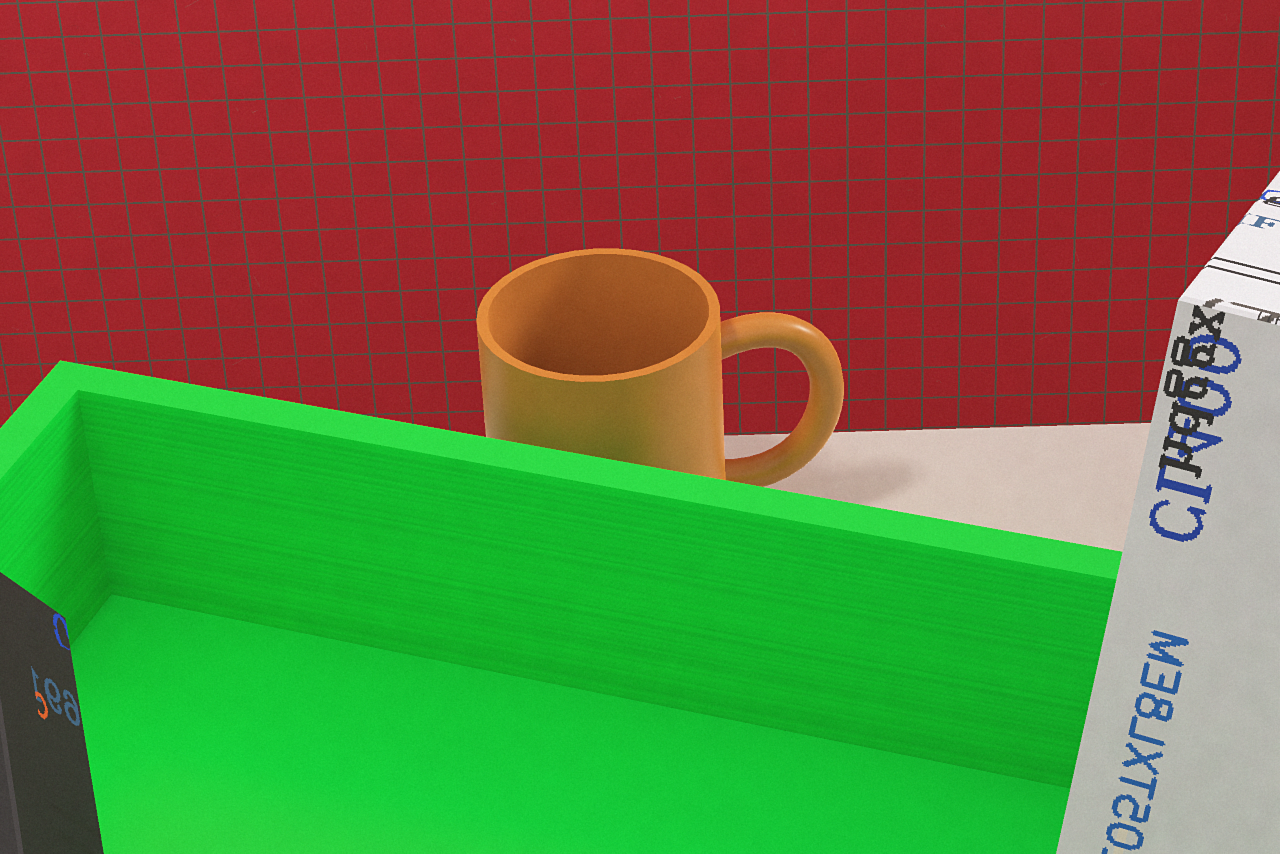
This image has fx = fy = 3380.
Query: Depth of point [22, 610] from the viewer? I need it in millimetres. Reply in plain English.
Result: In camera coordinates, point [22, 610] has a depth of 765 millimetres.
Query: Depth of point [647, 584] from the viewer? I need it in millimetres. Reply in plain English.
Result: In camera coordinates, point [647, 584] has a depth of 907 millimetres.
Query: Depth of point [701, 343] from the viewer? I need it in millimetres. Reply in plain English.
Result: In camera coordinates, point [701, 343] has a depth of 931 millimetres.
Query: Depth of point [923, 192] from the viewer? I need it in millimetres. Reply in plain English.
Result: In camera coordinates, point [923, 192] has a depth of 1255 millimetres.
